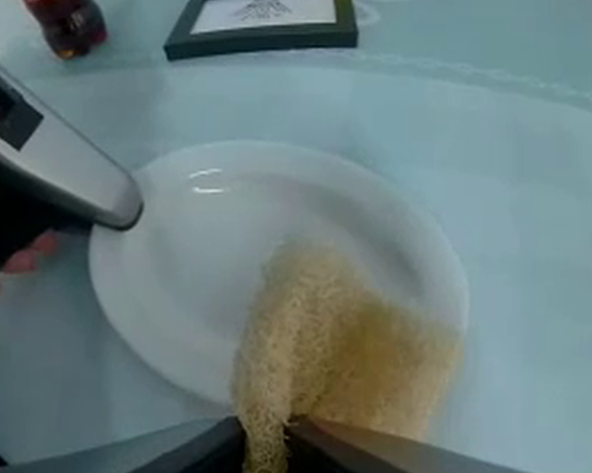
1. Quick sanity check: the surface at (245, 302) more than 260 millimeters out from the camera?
no
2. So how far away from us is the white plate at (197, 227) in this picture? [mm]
169 millimeters
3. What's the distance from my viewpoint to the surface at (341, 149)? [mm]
196 millimeters
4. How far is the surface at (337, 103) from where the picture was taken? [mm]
217 millimeters
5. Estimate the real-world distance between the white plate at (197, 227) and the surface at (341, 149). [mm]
92 millimeters
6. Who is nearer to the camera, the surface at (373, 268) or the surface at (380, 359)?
the surface at (380, 359)
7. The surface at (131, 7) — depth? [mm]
334 millimeters
